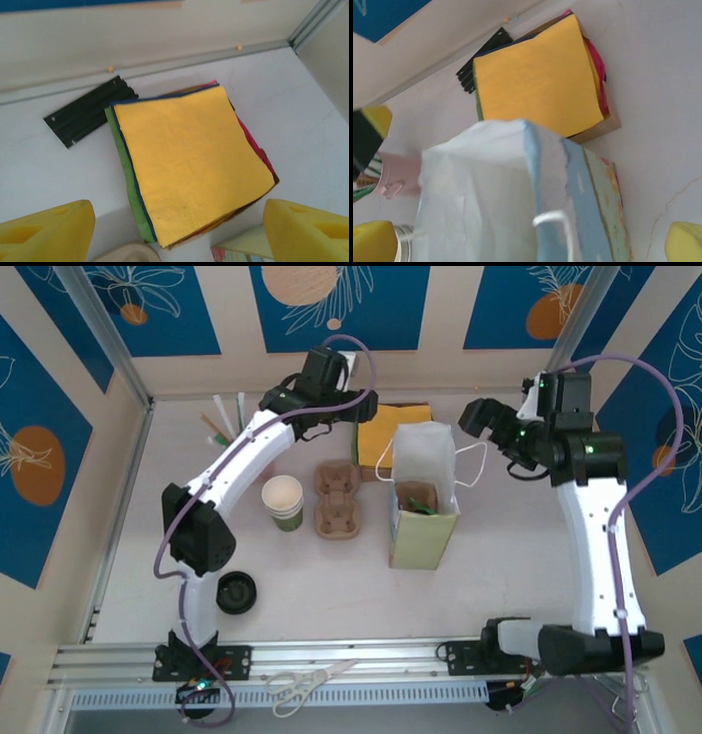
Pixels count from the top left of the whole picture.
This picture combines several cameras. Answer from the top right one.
- Left or right of the gripper: the paper bag at pixel column 480, row 214?
- left
- Report the distance the paper bag at pixel column 480, row 214 lies ahead of the fingertips along the gripper's heading. (in m) A rough figure will do.
- 0.16 metres
